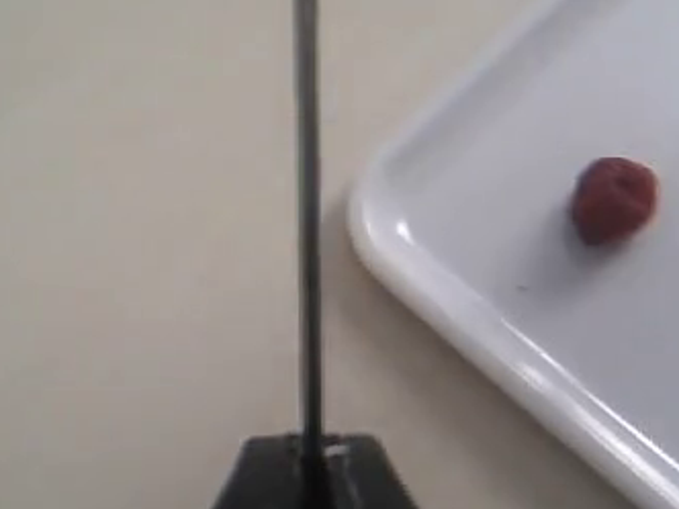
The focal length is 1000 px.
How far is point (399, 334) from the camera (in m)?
0.301
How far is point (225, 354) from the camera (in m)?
0.306
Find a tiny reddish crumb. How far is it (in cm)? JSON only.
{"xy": [616, 197], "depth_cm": 28.7}
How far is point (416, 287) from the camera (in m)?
0.297
